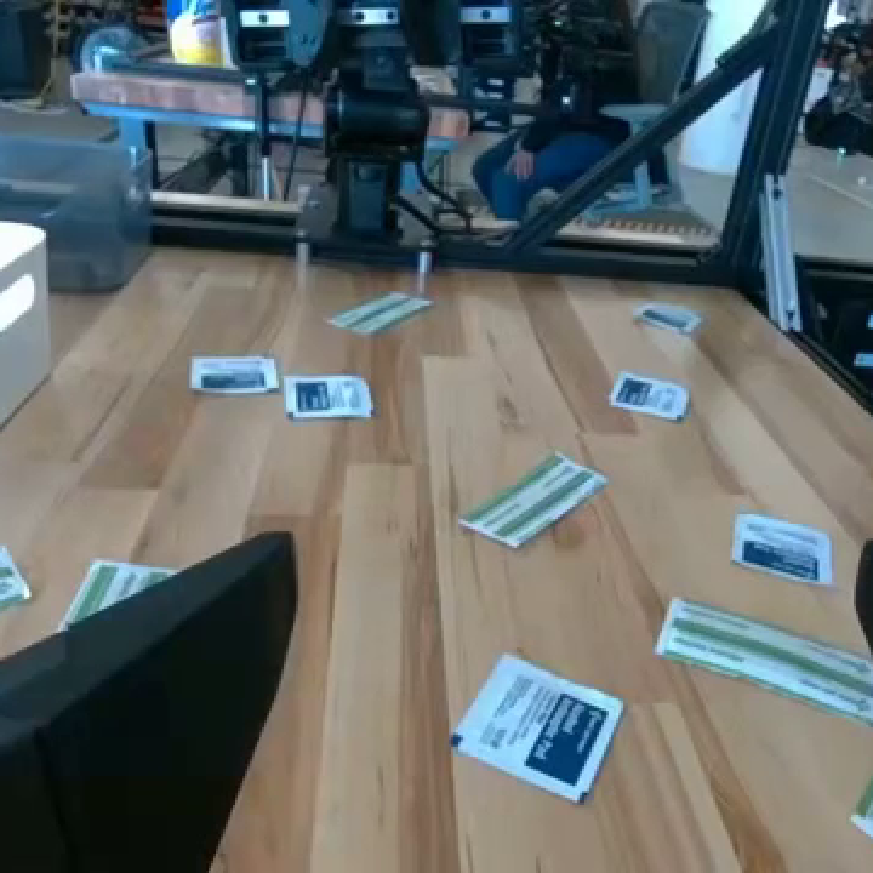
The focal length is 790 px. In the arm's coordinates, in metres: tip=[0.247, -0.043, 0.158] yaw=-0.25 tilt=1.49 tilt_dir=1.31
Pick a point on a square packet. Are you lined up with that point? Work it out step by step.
Square packet: at (546, 723)
Where the gripper would land, going straight down: below the image
Error right in the image ≈ 0.015 m
Error up in the image ≈ 0.124 m
Image right, in the arm's axes = (cos(yaw), sin(yaw)) = (cos(-0.25), sin(-0.25)) = (0.969, -0.247)
Image up, in the arm's axes = (-sin(yaw), cos(yaw)) = (0.247, 0.969)
Move = error right × image right + error up × image up = 0.015 × (0.969, -0.247) + 0.124 × (0.247, 0.969) = (0.045, 0.116) m
Target = tip + move = (0.247, -0.043) + (0.045, 0.116) = (0.292, 0.073) m
Length of the move = √(0.045² + 0.116²) = 0.124 m
Lined up (within 0.02 m)? 0.124 ≥ 0.02, so no
